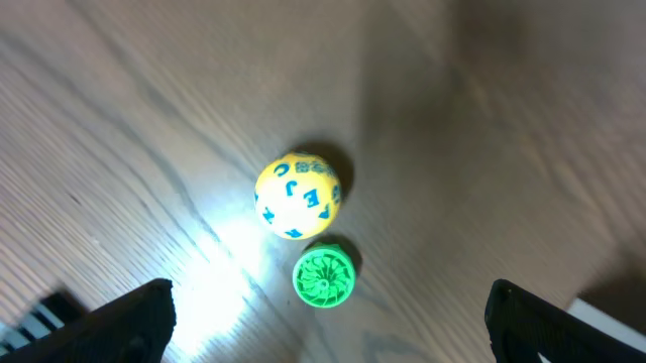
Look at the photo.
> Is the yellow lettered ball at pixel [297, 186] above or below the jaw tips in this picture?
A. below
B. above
B.
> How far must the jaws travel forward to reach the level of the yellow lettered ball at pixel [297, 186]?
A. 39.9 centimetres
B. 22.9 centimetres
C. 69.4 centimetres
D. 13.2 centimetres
D.
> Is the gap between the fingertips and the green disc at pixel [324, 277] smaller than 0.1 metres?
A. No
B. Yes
A.
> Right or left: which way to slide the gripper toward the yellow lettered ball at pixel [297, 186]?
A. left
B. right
A.
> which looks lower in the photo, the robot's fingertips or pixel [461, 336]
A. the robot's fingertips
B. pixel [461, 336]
B.
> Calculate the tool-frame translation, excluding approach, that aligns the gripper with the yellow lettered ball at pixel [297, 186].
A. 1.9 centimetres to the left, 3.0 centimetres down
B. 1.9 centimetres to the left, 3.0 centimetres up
A.
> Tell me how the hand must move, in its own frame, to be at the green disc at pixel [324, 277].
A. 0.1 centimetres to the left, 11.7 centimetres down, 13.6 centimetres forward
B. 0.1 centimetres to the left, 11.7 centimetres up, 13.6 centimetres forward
A.
